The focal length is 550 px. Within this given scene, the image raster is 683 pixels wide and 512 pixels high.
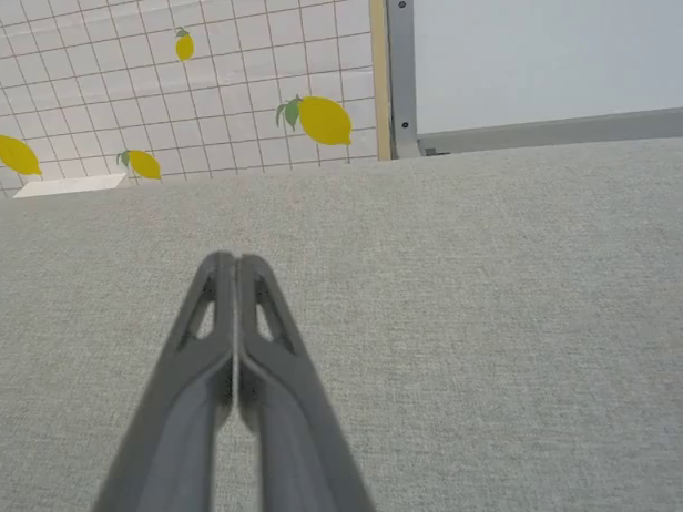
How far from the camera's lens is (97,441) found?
21.1cm

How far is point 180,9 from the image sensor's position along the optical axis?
2.362ft

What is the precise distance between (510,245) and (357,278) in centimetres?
8.0

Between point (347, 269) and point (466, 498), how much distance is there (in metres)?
0.128

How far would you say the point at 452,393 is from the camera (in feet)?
0.751

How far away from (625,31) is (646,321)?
2.604ft

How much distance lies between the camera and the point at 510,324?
0.260 metres

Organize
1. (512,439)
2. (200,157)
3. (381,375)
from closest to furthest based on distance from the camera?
1. (512,439)
2. (381,375)
3. (200,157)

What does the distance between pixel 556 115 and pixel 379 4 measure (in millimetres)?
405

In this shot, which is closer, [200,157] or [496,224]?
[496,224]

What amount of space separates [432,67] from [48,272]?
77.4 centimetres

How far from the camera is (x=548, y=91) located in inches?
37.66

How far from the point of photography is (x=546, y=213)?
13.02 inches

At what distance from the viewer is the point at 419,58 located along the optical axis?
92.5 centimetres

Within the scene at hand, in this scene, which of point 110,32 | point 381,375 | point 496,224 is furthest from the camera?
point 110,32

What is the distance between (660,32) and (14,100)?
100.2 cm

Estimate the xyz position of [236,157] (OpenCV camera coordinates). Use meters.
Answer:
(-0.163, -0.154, 0.852)

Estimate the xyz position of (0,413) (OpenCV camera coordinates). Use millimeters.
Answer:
(-149, 72, 222)

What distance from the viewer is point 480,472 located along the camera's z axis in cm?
20.2

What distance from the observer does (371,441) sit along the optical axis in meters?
0.211

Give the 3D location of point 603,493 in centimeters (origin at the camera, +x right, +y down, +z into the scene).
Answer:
(8.0, 7.4, 19.8)

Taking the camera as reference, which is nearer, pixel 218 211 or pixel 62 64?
pixel 218 211

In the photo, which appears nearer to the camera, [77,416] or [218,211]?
[77,416]
